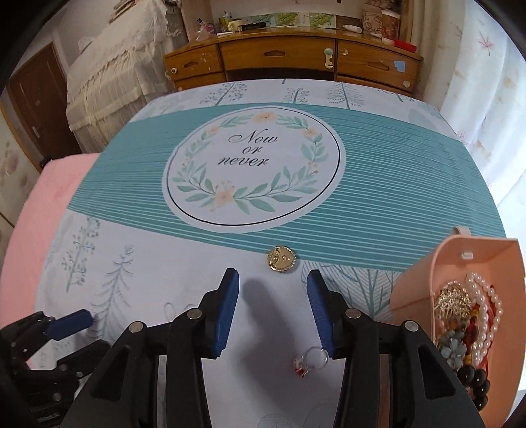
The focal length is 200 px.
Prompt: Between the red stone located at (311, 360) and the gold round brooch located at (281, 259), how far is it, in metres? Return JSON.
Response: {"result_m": 0.072}

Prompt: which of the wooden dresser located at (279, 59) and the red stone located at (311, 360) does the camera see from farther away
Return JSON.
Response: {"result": "wooden dresser"}

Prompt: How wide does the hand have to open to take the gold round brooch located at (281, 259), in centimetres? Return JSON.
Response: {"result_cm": 1.9}

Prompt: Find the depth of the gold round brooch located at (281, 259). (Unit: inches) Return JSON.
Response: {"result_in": 5.4}

